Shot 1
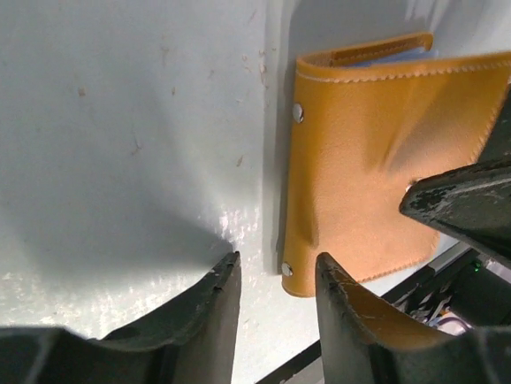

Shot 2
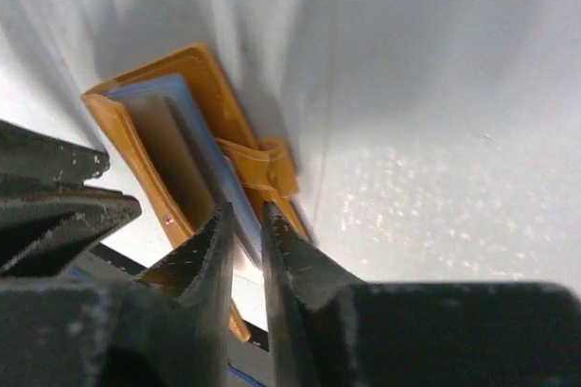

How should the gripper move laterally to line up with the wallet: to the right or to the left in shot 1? right
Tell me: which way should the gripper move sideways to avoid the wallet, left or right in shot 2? right
